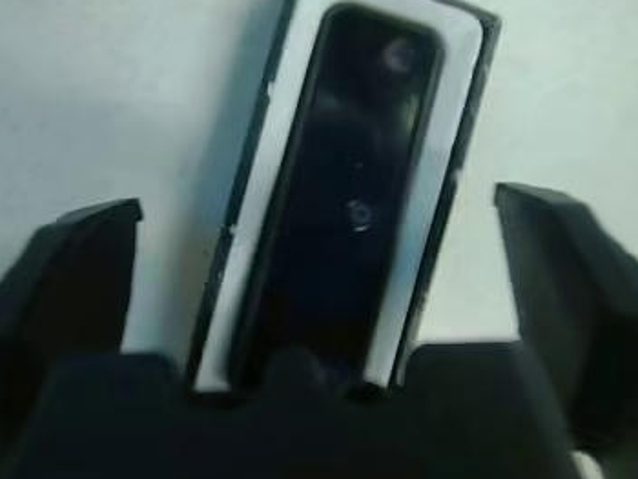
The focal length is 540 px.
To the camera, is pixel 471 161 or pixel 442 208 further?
pixel 471 161

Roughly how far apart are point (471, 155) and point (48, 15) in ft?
0.387

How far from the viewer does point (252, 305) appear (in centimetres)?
12.5

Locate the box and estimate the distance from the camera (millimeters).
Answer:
(265, 170), 123 millimeters

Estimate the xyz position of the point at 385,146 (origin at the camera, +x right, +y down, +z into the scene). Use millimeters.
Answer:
(16, -22, 128)

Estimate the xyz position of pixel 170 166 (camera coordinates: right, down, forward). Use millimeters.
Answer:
(-39, -19, 139)

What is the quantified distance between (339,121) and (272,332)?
52mm

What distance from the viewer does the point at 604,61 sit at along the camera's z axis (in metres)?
0.165

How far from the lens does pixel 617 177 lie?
0.559ft

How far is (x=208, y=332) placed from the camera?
0.407 feet

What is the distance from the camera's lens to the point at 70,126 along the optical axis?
0.435 feet

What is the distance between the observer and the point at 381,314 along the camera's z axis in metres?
0.131

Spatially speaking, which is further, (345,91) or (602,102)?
(602,102)

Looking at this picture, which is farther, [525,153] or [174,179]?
[525,153]

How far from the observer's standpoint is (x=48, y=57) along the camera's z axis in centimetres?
13.0

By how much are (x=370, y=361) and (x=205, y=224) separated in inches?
2.17

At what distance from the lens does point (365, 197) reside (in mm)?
128

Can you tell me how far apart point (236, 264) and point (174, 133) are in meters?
0.041
